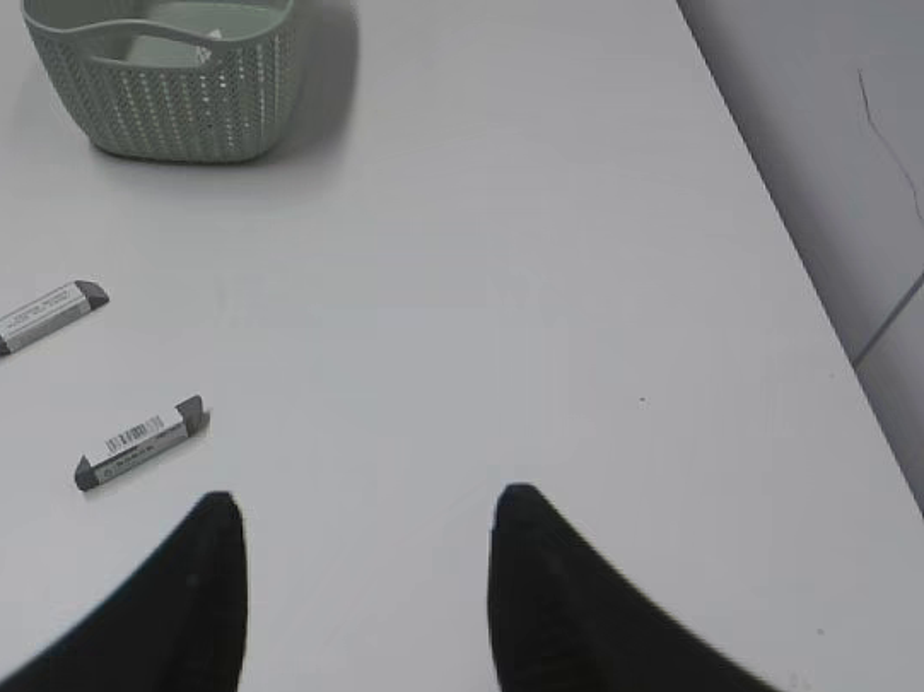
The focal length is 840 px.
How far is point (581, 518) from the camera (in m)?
0.37
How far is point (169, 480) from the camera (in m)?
0.38
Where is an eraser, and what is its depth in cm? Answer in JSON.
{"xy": [67, 303], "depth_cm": 42.7}
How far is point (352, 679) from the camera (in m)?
0.33
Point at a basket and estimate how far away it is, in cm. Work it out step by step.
Location: (175, 81)
Opposite edges: (52, 81), (299, 81)
Size in the image = 299 - 52 = 247 px
Real size ~ 13.5 cm
Depth = focal length * real size / size in the image = 840 * 13.5 / 247 = 45.9 cm
